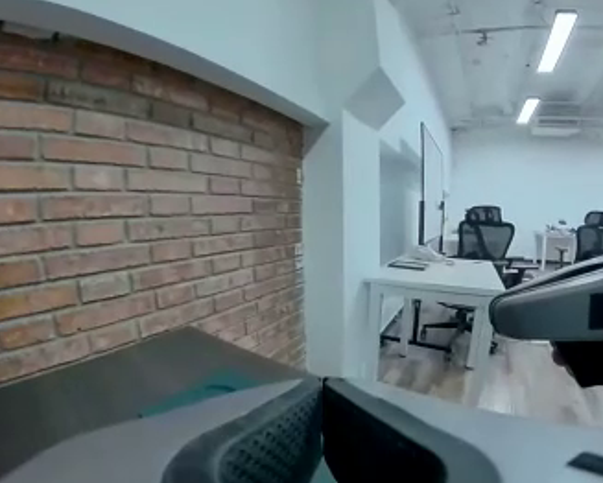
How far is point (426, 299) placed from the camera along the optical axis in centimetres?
110.6

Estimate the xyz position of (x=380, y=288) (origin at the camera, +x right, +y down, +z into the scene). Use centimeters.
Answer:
(35.7, 21.4, 121.2)

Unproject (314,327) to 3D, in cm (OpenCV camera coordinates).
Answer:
(5.5, 38.0, 119.6)

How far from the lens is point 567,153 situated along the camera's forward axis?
370.1 centimetres

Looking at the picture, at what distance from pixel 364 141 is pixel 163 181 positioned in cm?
89.7

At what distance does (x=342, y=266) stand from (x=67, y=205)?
909 millimetres

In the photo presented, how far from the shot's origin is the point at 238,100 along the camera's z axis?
0.840m

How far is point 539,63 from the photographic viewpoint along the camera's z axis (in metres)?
2.288

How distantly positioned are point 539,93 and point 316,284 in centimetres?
531.8

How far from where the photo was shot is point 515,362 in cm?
162.9

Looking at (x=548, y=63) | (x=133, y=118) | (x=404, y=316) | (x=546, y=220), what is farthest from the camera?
(x=546, y=220)

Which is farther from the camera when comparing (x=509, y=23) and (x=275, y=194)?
(x=509, y=23)

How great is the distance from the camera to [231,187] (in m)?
0.851

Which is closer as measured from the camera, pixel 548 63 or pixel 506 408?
pixel 506 408

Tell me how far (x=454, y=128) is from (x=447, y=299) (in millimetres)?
5122

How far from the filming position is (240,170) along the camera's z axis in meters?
0.879

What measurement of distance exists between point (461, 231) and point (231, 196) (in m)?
2.303

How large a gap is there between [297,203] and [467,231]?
1944 mm

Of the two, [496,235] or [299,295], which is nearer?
[299,295]

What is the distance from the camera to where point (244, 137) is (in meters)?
0.879

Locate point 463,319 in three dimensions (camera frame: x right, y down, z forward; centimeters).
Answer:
(135.1, 66.3, 206.3)

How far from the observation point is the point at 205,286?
78.6cm

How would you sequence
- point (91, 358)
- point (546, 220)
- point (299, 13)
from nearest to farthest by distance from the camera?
point (91, 358)
point (299, 13)
point (546, 220)
